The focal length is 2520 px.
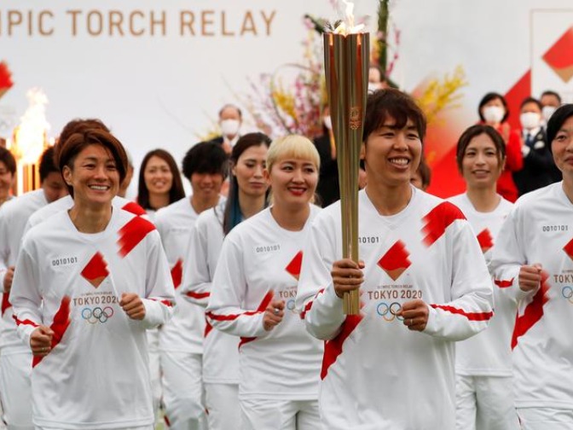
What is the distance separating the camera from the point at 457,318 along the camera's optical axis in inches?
290

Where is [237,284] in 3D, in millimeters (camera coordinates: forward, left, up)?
(9847, 191, -271)

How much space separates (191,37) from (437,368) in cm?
1226

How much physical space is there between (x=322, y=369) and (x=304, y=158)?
237 cm

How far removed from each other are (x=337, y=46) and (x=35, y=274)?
103 inches

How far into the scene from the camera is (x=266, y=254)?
387 inches

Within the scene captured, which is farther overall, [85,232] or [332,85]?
[85,232]

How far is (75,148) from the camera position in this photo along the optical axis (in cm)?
919

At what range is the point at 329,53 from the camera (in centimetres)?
696

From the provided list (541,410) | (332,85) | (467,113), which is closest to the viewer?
(332,85)

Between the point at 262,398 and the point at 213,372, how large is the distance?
1465mm

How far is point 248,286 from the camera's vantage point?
9.88 metres

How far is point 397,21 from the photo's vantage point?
1946 cm

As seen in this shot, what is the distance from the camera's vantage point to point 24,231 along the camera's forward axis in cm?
1185

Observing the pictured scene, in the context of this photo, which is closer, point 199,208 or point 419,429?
point 419,429

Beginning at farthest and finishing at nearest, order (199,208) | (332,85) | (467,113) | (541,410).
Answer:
(467,113) → (199,208) → (541,410) → (332,85)

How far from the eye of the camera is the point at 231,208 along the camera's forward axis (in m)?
11.3

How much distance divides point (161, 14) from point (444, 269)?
39.9ft

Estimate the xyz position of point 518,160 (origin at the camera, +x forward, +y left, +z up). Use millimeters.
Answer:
(16816, -1542, 361)

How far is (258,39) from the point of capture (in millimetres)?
19435

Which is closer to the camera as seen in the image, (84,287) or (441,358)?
(441,358)

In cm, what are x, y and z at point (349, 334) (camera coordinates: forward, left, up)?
(754, -19, -36)

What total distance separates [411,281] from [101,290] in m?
1.84
